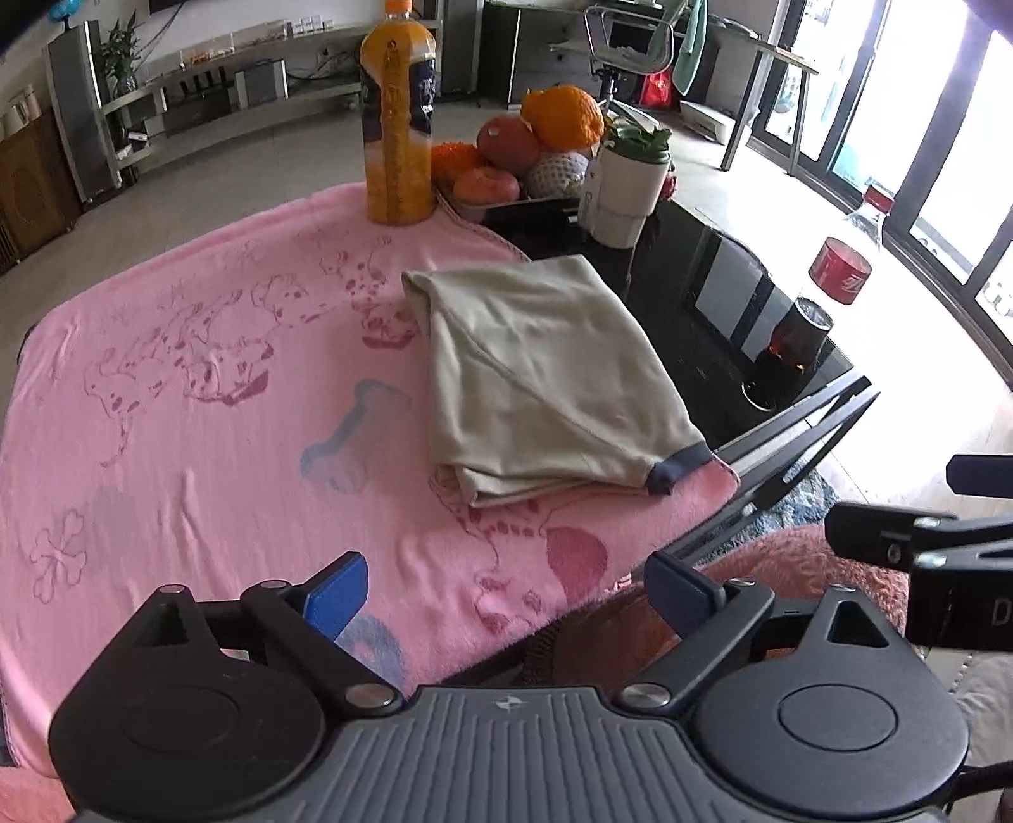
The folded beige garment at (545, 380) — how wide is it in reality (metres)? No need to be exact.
0.20
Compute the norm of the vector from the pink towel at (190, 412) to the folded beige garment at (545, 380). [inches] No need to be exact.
13
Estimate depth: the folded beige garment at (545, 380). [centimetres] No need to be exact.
39
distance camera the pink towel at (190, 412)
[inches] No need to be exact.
14
